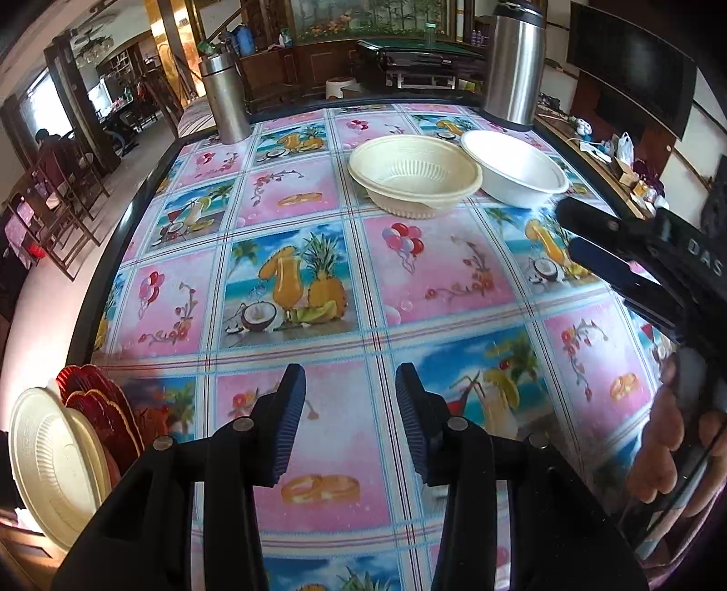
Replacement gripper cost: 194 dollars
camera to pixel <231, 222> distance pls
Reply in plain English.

Along the camera's viewing axis, pixel <231, 222> is 0.301 metres out.

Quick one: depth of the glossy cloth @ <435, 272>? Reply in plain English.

The glossy cloth @ <435, 272> appears at a camera distance of 0.242 metres.

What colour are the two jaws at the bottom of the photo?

Black

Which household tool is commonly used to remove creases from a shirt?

A clothes iron is commonly used to remove creases from a shirt.

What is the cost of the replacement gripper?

194 dollars

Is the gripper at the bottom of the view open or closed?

The gripper is open.

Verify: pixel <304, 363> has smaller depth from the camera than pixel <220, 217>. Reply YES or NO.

YES

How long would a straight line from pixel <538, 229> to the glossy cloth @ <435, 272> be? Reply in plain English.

Between pixel <538, 229> and the glossy cloth @ <435, 272>, the distance is 0.157 metres.

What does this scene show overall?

A robot gripper is reaching over a large table in an indoor room. The table has a colourful patterned covering, with bowls and metal flasks placed around its edges. Wooden chairs and a dark wall-mounted screen can be seen in the background.

